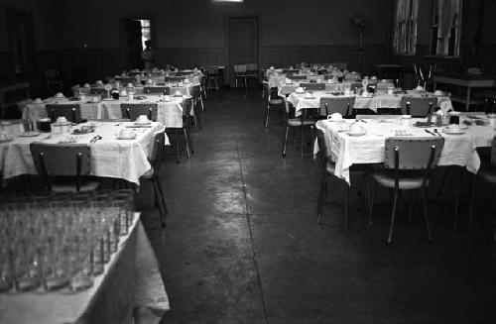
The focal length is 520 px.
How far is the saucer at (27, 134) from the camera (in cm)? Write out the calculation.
Opposite edges: (18, 134), (40, 133)
Actual size ≈ 18.1 cm
Apparent size = √((40 − 18)² + (134 − 133)²) = 22 px
Distance = focal length × actual size ÷ apparent size = 520 × 18.1 ÷ 22 = 427.8 cm
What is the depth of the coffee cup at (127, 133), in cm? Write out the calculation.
Opposite edges: (118, 133), (136, 134)
Actual size ≈ 13.6 cm
Apparent size = √((136 − 118)² + (134 − 133)²) = 18 px
Distance = focal length × actual size ÷ apparent size = 520 × 13.6 ÷ 18 = 392.9 cm
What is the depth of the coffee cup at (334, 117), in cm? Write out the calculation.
Opposite edges: (327, 118), (343, 118)
Actual size ≈ 13.6 cm
Apparent size = 343 − 327 = 16 px
Distance = focal length × actual size ÷ apparent size = 520 × 13.6 ÷ 16 = 442.0 cm
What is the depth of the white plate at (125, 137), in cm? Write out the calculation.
Opposite edges: (116, 138), (135, 137)
Actual size ≈ 14.4 cm
Apparent size = √((135 − 116)² + (138 − 137)²) = 19 px
Distance = focal length × actual size ÷ apparent size = 520 × 14.4 ÷ 19 = 394.1 cm
